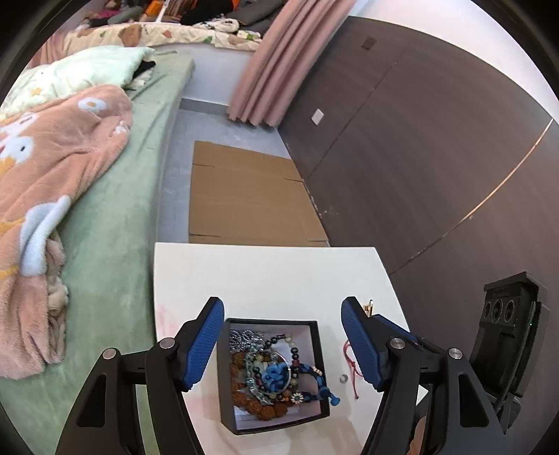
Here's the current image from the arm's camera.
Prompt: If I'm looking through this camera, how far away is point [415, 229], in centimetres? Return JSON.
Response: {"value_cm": 69.9}

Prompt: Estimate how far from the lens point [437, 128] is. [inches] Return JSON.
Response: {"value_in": 22.5}

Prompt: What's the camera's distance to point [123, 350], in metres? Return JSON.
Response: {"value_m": 0.167}

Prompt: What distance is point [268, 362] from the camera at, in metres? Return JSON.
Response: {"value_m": 0.216}

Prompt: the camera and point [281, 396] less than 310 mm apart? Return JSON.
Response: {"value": true}

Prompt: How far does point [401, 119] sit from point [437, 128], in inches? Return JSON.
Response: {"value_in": 7.2}

